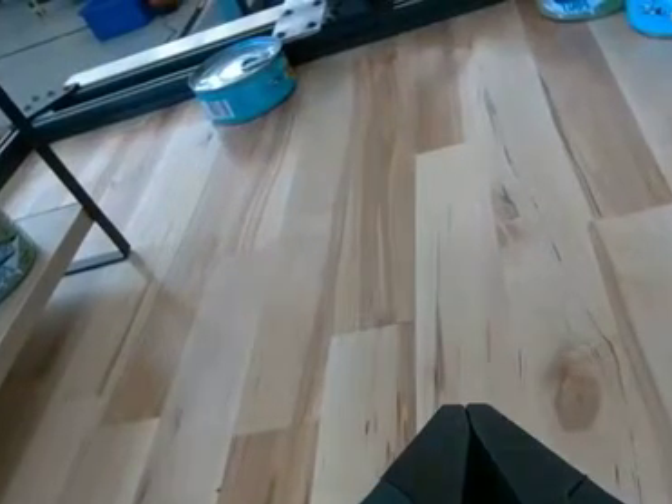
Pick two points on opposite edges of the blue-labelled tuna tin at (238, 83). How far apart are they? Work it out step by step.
Actual size ≈ 7.8 cm
Endpoints: (201, 103), (285, 60)
Apparent size = sqrt((285 - 201)^2 + (103 - 60)^2) = 94 px
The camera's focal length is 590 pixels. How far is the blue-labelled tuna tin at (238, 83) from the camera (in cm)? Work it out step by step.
Depth = focal length * actual size / apparent size = 590 * 7.8 / 94 = 49.0 cm
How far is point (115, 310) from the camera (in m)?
0.361
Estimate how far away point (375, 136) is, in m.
0.409
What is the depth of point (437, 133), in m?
0.389
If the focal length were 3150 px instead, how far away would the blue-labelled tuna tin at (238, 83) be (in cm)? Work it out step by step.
Depth = focal length * actual size / apparent size = 3150 * 7.8 / 94 = 261.4 cm
